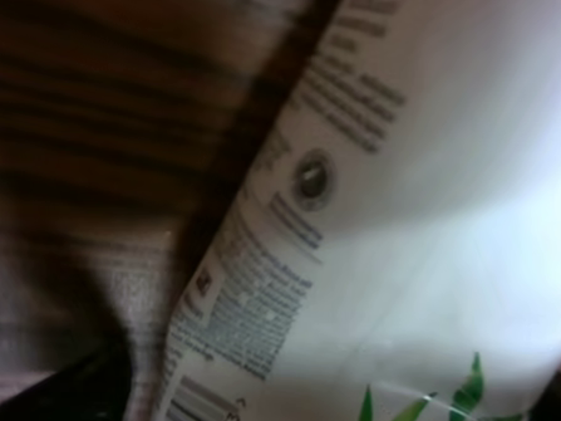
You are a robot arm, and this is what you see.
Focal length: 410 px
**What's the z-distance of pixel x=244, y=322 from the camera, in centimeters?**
6.9 cm

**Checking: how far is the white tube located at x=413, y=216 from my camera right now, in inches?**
2.0 in

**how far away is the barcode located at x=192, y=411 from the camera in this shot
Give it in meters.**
0.079 m

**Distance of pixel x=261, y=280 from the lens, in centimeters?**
6.5 cm

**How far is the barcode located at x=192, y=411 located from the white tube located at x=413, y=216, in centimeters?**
5.8 cm

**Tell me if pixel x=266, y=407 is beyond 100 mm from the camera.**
No

